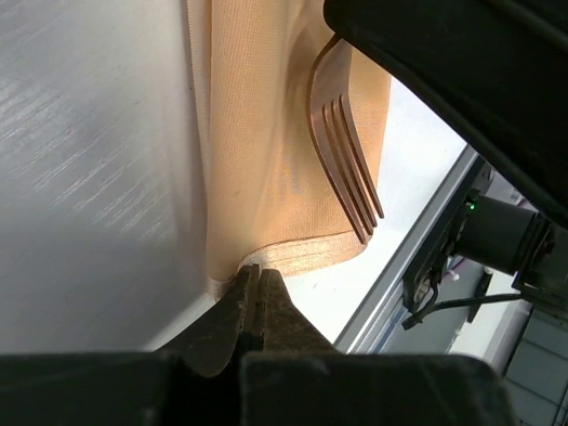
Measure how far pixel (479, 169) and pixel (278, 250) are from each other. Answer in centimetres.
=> 31.7 cm.
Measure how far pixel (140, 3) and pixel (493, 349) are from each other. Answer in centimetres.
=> 248.5 cm.
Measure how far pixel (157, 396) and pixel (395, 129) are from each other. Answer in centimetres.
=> 21.6 cm.
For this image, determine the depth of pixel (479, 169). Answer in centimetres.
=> 40.3 cm.
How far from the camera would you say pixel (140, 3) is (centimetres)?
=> 9.1 cm.
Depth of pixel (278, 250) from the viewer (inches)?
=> 6.0 in.
